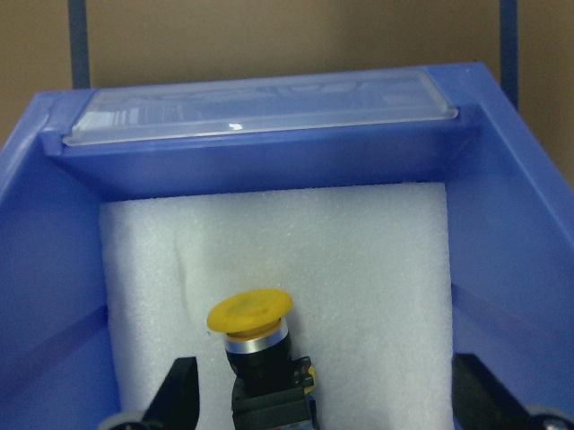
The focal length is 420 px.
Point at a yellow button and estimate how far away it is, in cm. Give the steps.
Position in the image: (254, 309)
Edges: (207, 323), (290, 299)
Span in the image = sqrt((290 - 207)^2 + (323 - 299)^2) = 86 px
True span ≈ 3.8 cm
Depth = focal length * true span / span in the image = 420 * 3.8 / 86 = 18.6 cm
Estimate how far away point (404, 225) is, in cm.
20.6
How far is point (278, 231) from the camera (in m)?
0.21
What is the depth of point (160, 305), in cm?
20.7
